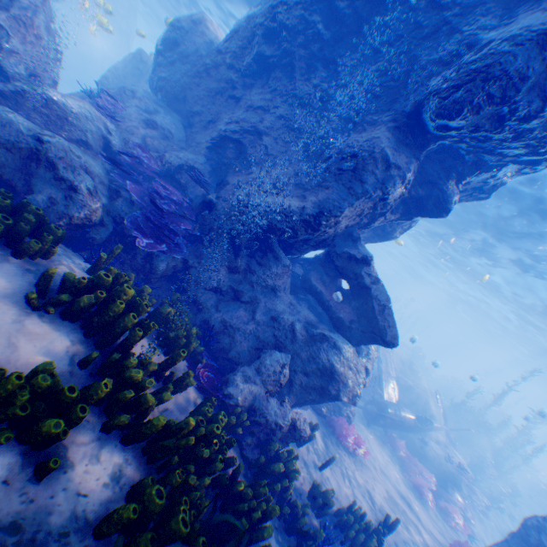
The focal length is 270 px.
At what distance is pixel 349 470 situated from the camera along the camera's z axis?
8602mm

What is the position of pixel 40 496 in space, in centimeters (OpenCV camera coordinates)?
(-204, 195, 240)

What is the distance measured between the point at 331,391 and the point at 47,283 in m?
6.29

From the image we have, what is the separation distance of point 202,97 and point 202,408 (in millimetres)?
10190

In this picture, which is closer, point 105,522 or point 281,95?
point 105,522

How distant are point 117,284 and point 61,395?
1.95m

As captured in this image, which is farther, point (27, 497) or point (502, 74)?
point (502, 74)

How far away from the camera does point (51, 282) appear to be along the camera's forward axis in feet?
11.7

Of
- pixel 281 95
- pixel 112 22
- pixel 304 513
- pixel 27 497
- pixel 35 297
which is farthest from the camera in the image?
pixel 112 22

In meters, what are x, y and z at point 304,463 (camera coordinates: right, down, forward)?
(0.83, 5.03, 7.23)

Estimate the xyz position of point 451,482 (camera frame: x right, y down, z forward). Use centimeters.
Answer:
(944, 1107, 1449)

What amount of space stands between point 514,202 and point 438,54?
11.6m

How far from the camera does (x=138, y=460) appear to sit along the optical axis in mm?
3314

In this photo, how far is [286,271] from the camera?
775cm

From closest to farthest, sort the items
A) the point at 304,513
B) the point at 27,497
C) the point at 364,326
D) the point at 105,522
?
the point at 27,497, the point at 105,522, the point at 304,513, the point at 364,326

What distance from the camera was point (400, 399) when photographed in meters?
17.8

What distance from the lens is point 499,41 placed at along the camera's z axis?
4.82 metres

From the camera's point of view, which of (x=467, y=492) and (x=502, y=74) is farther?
(x=467, y=492)

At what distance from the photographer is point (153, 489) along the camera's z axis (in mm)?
2764

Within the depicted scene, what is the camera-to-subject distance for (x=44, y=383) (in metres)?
2.49

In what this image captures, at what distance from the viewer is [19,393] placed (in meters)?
2.35

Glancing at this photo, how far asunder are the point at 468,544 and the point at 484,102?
13.2 meters

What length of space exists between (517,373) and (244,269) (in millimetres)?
78017
